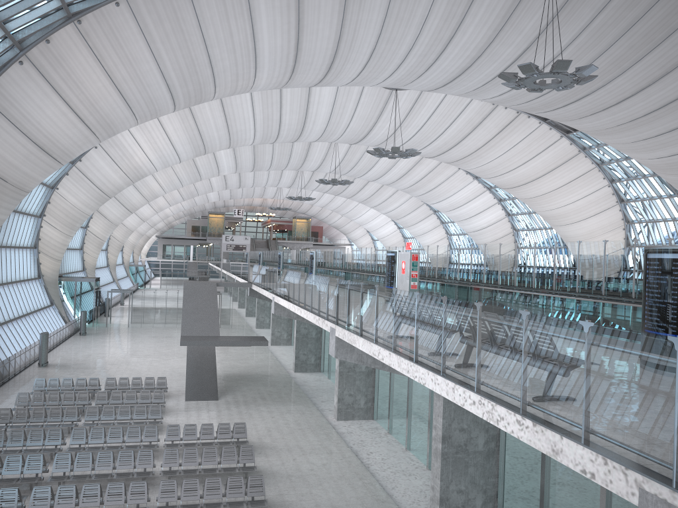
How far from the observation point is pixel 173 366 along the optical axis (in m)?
33.4

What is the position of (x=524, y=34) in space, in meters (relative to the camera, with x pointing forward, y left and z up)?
(28.90, -9.14, 10.84)

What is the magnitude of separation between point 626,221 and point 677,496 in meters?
54.0

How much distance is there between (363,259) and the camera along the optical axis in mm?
33125

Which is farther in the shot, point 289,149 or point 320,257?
point 289,149

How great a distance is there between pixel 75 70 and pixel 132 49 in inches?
94.7

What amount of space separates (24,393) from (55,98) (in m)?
12.1

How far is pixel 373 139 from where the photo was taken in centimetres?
5099

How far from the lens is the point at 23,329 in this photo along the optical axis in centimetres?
3575

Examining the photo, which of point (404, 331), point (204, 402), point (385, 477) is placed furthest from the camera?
point (204, 402)

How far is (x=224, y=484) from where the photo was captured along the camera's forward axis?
1555 cm

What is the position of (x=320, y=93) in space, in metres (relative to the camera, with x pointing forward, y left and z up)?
(43.24, 1.39, 11.82)

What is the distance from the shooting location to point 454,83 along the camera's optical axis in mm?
34060

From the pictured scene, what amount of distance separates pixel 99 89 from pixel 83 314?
77.1 feet

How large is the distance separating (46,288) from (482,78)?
1348 inches

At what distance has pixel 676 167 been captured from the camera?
38.1m

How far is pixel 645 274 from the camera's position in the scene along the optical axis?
29.7 feet

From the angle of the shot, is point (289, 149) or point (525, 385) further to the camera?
point (289, 149)

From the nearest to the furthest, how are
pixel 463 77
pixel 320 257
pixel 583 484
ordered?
1. pixel 583 484
2. pixel 463 77
3. pixel 320 257

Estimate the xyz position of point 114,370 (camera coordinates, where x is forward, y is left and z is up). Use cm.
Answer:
(3163, 1207, -630)

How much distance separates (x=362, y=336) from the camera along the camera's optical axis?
37.4 feet

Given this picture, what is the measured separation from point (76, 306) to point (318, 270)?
2356 centimetres
